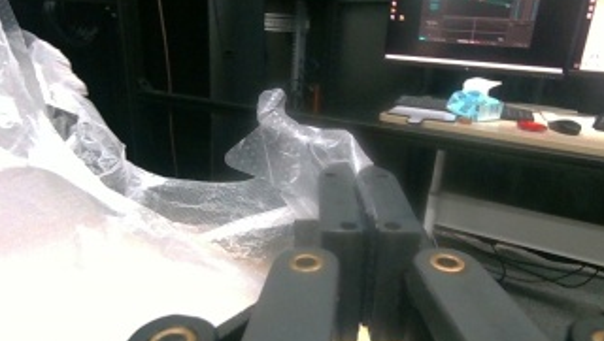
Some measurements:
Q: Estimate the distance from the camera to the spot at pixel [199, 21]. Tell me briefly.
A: Estimated at 140 cm.
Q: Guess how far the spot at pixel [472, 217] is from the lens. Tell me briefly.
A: Somewhere near 155 cm.
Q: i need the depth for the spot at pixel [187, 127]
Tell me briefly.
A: The spot at pixel [187, 127] sits about 153 cm away.
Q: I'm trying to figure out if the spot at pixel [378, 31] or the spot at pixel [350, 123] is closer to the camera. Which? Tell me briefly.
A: That's the spot at pixel [350, 123].
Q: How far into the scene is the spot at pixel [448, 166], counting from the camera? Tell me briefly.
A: Somewhere near 158 cm.
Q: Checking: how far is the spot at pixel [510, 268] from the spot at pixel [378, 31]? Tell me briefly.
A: About 122 cm, straight-line.
